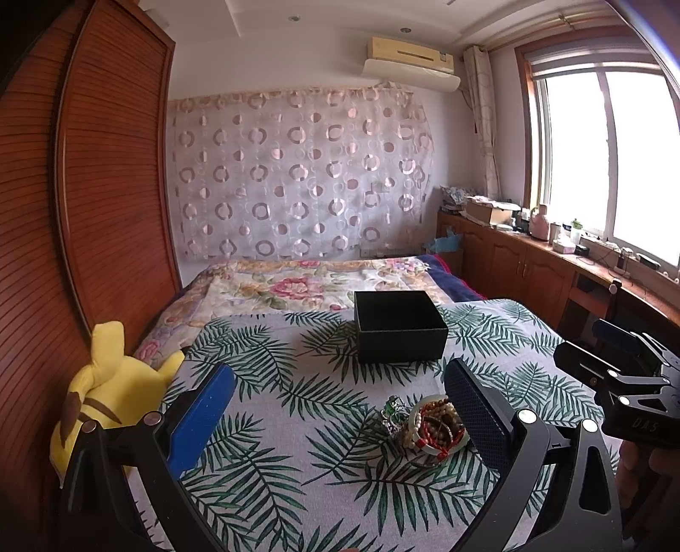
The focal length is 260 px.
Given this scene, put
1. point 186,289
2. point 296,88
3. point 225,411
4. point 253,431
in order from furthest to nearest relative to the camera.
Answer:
point 296,88
point 186,289
point 225,411
point 253,431

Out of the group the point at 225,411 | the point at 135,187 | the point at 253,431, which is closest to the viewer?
the point at 253,431

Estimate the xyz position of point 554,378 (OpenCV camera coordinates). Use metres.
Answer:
(0.335, 0.140, 0.286)

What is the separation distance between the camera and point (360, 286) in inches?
51.06

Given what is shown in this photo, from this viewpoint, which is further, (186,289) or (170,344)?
(186,289)

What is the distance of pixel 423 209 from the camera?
2234 mm

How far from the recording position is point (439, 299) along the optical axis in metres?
1.15

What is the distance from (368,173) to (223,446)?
2.18 metres

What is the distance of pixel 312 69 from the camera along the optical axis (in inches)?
63.21

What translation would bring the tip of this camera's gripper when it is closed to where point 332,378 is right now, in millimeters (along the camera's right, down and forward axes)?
(-10, 84, 206)

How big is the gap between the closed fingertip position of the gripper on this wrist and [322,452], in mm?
168

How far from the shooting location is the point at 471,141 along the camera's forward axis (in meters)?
2.01

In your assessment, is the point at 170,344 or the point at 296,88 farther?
the point at 296,88

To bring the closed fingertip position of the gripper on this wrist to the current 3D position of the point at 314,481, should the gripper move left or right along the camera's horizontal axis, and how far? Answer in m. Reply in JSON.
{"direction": "left", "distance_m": 0.024}

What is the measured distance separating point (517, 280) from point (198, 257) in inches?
98.19

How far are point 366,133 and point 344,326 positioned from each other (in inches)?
78.72

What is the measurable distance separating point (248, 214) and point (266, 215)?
15.3 cm

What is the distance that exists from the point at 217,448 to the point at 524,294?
169.6cm

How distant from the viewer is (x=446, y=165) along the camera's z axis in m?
2.10

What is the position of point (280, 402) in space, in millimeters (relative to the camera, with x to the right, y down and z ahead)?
(-73, 140, 295)

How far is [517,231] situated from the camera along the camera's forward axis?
5.075 feet

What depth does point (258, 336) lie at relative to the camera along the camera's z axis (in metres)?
0.42

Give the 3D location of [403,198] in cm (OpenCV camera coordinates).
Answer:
(55.5, -79.4, 215.6)

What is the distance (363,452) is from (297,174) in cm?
208.9

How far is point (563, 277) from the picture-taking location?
1.02m

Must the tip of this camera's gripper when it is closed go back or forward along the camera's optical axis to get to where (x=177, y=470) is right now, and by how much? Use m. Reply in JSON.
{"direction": "back", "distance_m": 0.076}
